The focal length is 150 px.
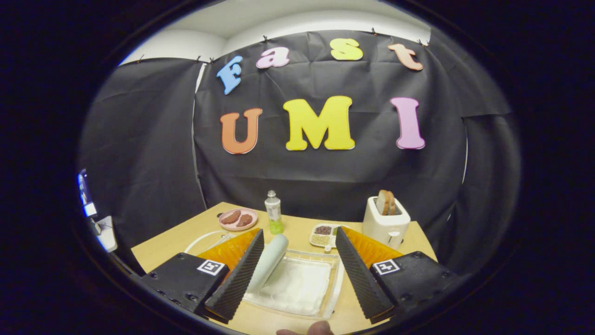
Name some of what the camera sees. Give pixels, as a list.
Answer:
- clear plastic tray (335, 279)

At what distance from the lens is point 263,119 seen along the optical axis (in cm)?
76.3

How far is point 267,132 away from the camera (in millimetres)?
775

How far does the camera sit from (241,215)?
68.2cm

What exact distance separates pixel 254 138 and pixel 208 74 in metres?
0.791

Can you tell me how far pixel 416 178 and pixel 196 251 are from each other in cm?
107.5

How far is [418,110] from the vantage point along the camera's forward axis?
54.0 cm

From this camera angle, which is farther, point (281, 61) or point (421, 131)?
point (281, 61)

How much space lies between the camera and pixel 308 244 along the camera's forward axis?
0.483 m

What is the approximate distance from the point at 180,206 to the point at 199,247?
1.813 ft

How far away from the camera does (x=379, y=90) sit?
0.593 m

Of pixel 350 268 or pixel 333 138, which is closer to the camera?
pixel 350 268

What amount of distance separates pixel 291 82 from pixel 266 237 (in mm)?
883

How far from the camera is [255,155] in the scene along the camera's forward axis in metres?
0.816

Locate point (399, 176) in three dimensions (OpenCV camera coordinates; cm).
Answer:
(49.9, 2.9, 65.2)

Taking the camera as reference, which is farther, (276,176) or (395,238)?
(276,176)

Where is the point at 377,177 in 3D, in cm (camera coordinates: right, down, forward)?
(38.0, 3.6, 68.4)

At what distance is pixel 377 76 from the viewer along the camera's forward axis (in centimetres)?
57.2
